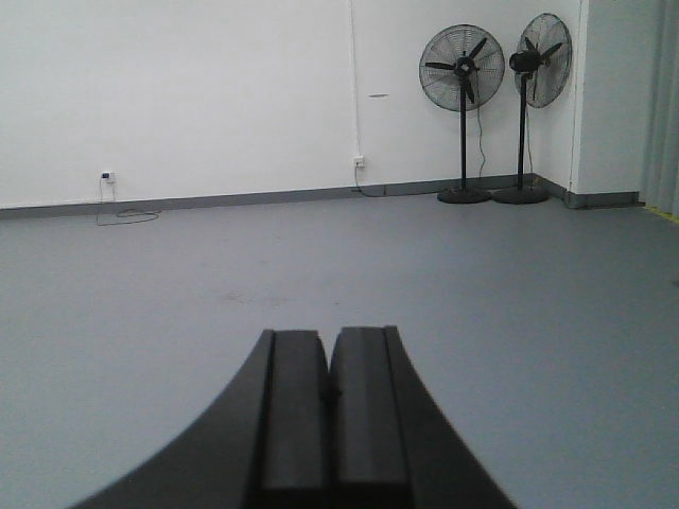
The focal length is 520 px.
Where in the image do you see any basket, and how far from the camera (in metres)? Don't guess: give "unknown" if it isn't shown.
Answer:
unknown
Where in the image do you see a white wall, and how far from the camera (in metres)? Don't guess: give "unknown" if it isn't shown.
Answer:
(211, 95), 3.75 m
